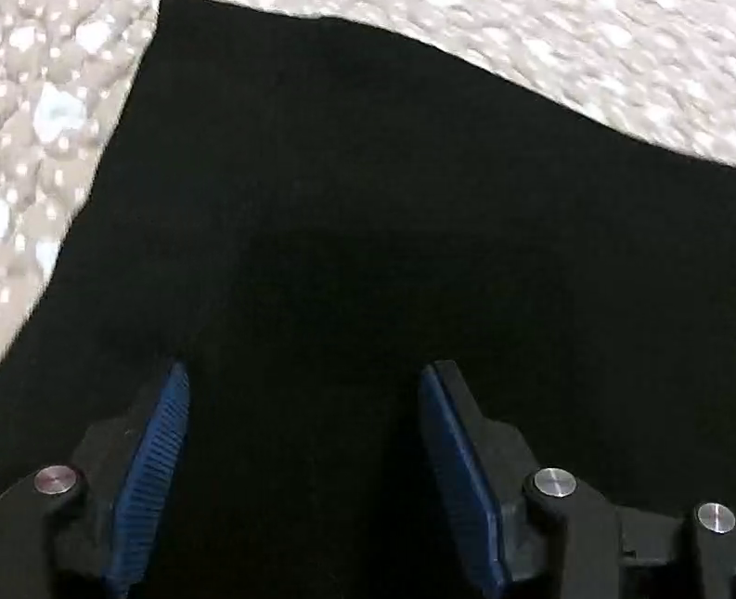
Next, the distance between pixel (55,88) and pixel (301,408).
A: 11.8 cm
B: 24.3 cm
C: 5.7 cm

A

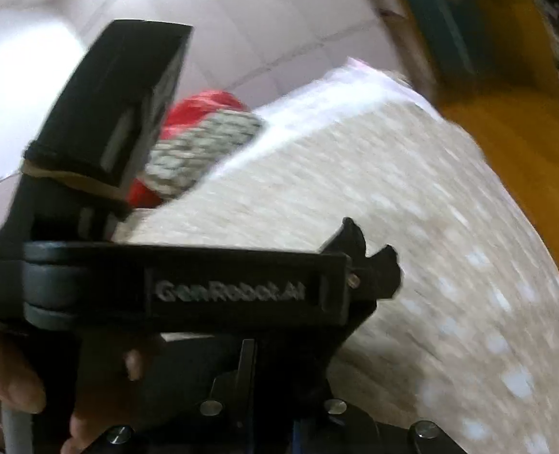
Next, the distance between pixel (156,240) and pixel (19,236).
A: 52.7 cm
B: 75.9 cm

A

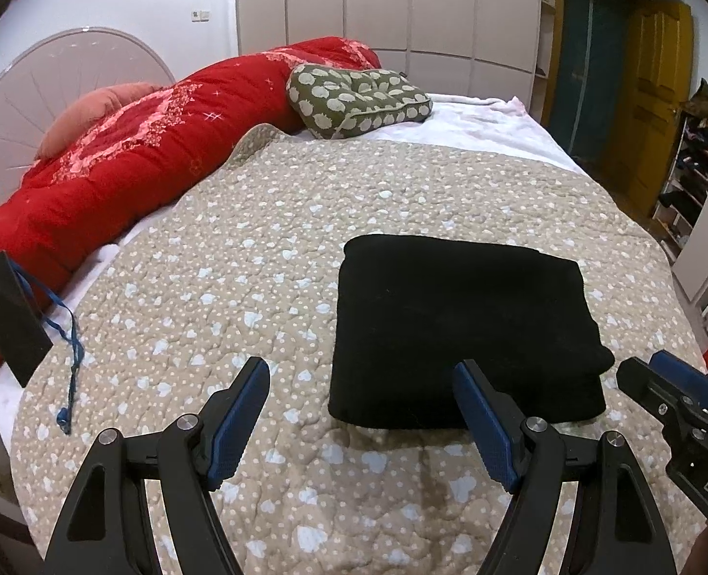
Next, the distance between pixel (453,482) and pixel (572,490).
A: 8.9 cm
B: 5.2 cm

A

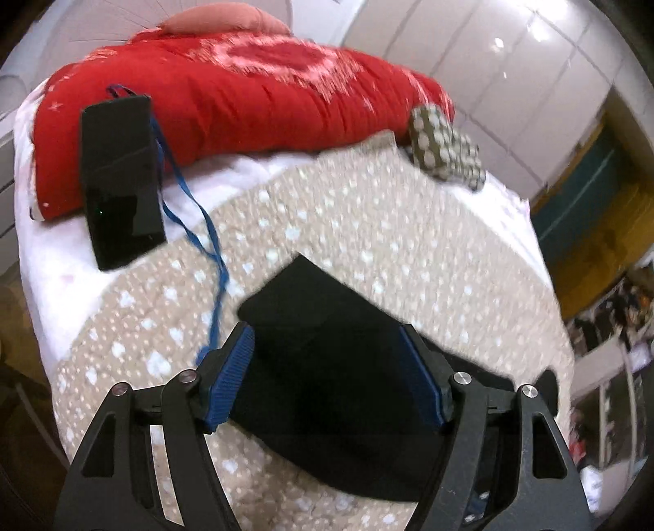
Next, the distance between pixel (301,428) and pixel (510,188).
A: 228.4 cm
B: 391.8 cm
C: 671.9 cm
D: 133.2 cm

A

